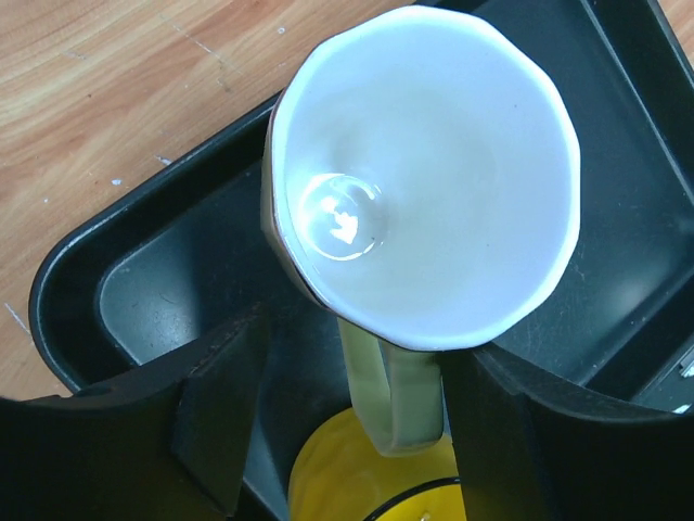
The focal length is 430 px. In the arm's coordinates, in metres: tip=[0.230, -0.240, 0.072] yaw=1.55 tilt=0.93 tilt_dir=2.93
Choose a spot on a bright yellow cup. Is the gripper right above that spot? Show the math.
Bright yellow cup: at (341, 482)
Going straight down, the gripper lands at: (351, 317)
Gap right in the image ~ -0.002 m
Gap up in the image ~ -0.059 m
Image right, in the arm's axes = (cos(yaw), sin(yaw)) = (cos(1.55), sin(1.55)) = (0.021, 1.000)
Image up, in the arm's axes = (-sin(yaw), cos(yaw)) = (-1.000, 0.021)
Move = gap right * image right + gap up * image up = -0.002 * (0.021, 1.000) + (-0.059) * (-1.000, 0.021) = (0.059, -0.003) m
New position = tip + move = (0.230, -0.240) + (0.059, -0.003) = (0.289, -0.243) m
Length of the move = sqrt(0.059**2 + (-0.003)**2) = 0.059 m
Lined up (within 0.02 m)? 0.059 >= 0.02, so no
